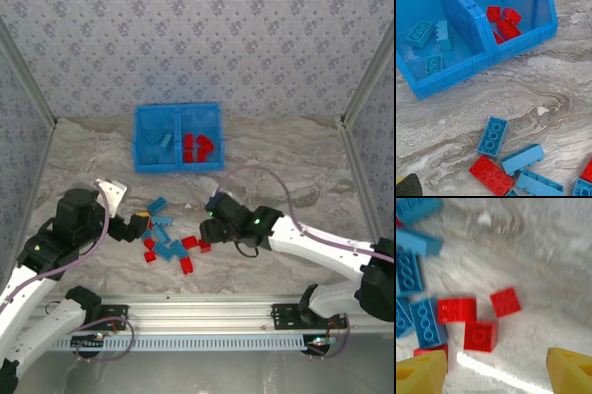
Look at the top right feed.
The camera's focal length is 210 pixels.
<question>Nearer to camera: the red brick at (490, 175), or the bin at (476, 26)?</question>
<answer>The red brick</answer>
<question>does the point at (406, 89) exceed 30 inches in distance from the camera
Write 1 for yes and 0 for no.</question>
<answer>0</answer>
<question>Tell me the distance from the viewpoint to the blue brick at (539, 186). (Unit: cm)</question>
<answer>About 27.8 centimeters</answer>
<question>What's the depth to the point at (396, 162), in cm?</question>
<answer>About 35.4 centimeters</answer>
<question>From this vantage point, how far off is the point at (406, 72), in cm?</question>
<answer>About 35.2 centimeters</answer>
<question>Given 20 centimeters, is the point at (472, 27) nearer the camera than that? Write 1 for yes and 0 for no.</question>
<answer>0</answer>
